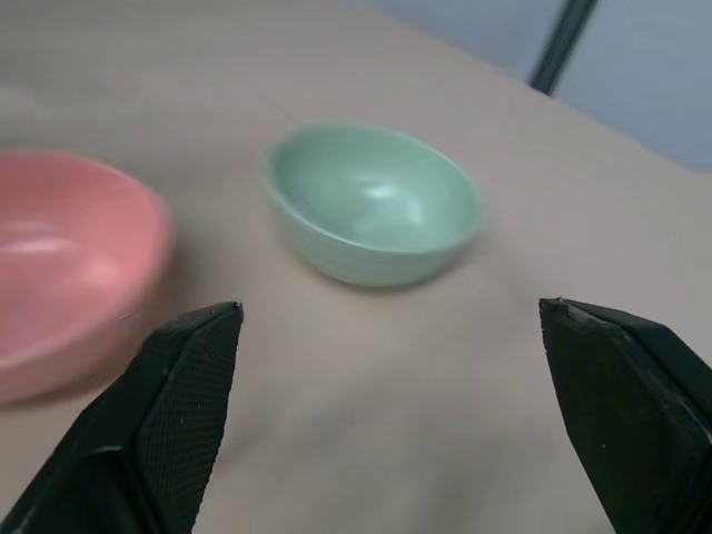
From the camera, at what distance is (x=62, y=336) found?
6.06 inches

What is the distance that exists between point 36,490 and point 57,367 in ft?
0.412

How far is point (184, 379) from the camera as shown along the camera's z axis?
6.9 centimetres

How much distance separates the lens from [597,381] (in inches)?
2.97

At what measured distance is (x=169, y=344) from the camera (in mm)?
73

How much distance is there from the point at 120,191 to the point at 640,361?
235 mm

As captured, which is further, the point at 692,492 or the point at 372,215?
the point at 372,215

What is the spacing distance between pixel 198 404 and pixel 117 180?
7.50 inches

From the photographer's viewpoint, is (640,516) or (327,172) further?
(327,172)

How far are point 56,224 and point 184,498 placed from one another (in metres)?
0.217

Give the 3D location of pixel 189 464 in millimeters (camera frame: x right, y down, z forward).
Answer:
(-26, 32, 71)

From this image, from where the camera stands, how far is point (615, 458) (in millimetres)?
71

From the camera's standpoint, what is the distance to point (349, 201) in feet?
0.983

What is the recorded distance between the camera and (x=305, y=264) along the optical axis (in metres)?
0.262

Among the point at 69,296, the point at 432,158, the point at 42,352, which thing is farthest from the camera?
the point at 432,158

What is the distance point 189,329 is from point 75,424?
2.3 centimetres

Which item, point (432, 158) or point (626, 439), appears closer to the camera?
point (626, 439)

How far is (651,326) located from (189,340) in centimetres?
7.7

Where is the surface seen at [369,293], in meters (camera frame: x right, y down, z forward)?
(0.012, 0.015, 0.257)

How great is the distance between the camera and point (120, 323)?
17.4 cm

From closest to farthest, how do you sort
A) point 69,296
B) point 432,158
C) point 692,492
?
1. point 692,492
2. point 69,296
3. point 432,158

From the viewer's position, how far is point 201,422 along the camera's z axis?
3.00 inches

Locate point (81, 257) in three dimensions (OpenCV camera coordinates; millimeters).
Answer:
(-140, -5, 228)
